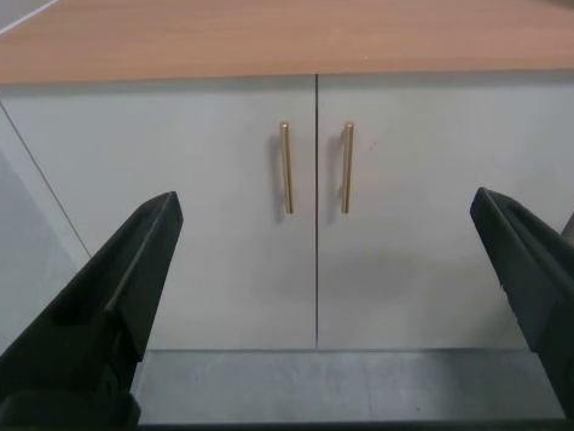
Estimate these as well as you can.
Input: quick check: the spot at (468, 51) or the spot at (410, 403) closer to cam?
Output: The spot at (468, 51).
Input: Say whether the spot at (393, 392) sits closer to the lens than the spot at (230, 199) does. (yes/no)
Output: No.
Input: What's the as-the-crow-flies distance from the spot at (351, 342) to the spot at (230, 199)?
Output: 45.0 centimeters.
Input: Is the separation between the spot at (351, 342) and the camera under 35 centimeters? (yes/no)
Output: No.
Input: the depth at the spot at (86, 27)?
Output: 52.7 centimeters.
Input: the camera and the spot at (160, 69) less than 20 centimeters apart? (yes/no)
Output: No.
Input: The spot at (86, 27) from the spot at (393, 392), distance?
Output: 88.6 centimeters.
